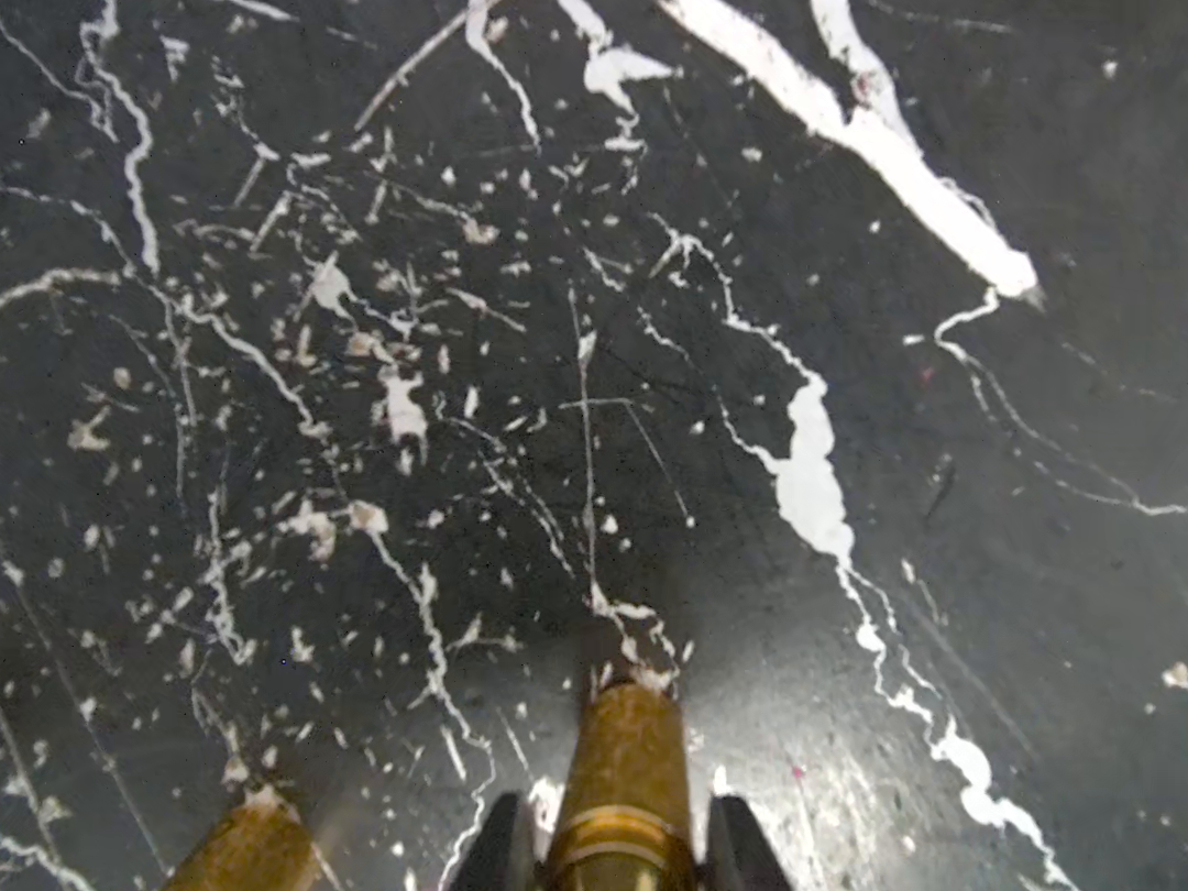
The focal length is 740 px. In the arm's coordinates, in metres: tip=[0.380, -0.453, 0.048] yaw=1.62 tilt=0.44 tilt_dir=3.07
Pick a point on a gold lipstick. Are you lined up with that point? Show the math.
Gold lipstick: pixel (619, 873)
Spot straight below the gripper: (629, 838)
Offset right in the picture ≈ -0.002 m
Offset up in the picture ≈ 0.002 m
Picture right, in the arm's axes = (cos(yaw), sin(yaw)) = (cos(1.62), sin(1.62)) = (-0.049, 0.999)
Picture up, in the arm's axes = (-sin(yaw), cos(yaw)) = (-0.999, -0.049)
Move = offset right · picture right + offset up · picture up = -0.002 · (-0.049, 0.999) + 0.002 · (-0.999, -0.049) = (-0.002, -0.002) m
Target = tip + move = (0.380, -0.453) + (-0.002, -0.002) = (0.378, -0.455) m
Distance to move = √((-0.002)² + (-0.002)²) = 0.003 m
Lined up (within 0.02 m)? 0.003 < 0.02, so yes
